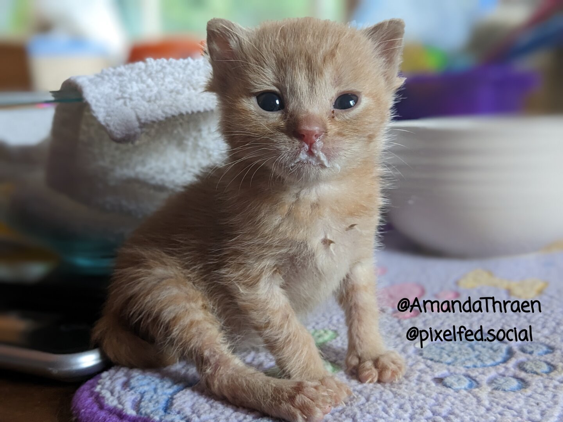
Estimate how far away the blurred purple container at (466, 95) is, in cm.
35.3
